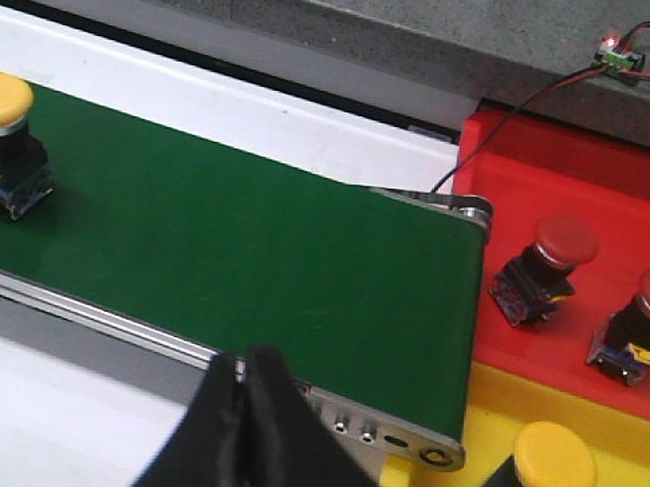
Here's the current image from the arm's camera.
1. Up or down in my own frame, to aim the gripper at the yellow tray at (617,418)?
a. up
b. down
b.
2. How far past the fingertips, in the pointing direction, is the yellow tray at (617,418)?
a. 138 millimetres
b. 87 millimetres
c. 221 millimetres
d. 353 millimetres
c.
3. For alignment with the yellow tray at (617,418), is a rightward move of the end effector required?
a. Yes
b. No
a.
